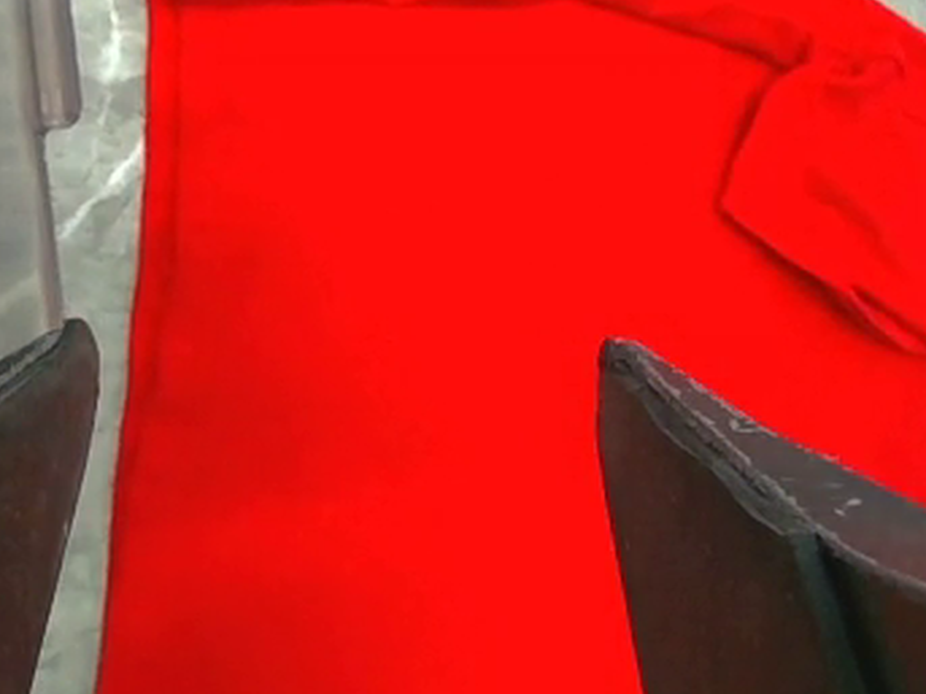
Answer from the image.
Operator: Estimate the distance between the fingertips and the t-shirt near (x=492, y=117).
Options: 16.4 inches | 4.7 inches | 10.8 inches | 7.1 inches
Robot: 10.8 inches
